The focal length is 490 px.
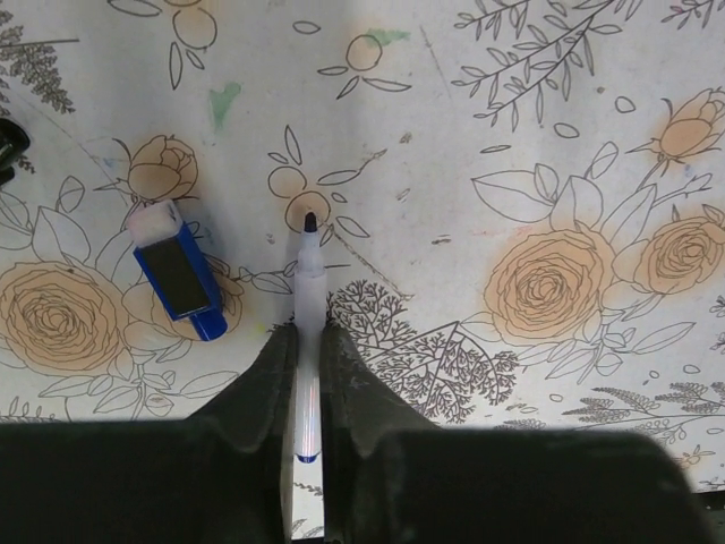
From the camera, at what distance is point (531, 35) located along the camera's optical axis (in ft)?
0.393

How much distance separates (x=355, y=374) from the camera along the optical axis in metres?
0.100

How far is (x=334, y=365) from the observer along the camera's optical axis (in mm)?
104

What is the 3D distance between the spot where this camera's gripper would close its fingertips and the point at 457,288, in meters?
0.046

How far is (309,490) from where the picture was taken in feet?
0.596

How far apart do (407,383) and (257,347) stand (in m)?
0.051

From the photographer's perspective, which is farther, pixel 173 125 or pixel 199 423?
pixel 173 125

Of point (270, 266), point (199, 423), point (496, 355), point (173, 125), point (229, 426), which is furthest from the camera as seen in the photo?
point (496, 355)

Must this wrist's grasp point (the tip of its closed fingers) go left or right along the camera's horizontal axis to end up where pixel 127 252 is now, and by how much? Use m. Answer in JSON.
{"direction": "left", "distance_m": 0.050}

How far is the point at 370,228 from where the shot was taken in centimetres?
13.6

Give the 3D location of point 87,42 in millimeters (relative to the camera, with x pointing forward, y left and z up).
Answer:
(105, 62, 52)

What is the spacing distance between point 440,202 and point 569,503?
0.361ft

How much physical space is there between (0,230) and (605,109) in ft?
0.531

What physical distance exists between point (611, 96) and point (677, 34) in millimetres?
19

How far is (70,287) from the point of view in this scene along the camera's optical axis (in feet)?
0.430

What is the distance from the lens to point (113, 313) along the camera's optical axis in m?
0.137

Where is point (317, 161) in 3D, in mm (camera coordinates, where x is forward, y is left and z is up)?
(126, 12, 28)

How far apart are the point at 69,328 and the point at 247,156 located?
0.246ft

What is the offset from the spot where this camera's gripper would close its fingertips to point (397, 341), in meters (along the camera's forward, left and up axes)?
(0.007, -0.025, -0.002)

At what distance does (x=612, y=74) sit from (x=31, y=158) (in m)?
0.147

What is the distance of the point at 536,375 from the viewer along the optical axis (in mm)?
170

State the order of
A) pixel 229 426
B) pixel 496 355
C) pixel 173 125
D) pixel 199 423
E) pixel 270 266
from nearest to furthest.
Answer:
pixel 199 423
pixel 229 426
pixel 173 125
pixel 270 266
pixel 496 355

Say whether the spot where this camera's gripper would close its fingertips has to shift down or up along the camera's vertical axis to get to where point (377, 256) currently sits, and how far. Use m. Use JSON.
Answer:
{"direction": "up", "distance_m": 0.025}

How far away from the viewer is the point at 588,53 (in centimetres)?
12.4

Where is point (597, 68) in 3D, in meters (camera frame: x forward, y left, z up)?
(0.126, -0.058, 0.050)

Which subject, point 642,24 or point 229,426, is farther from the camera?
point 642,24

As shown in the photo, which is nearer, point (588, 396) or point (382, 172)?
point (382, 172)
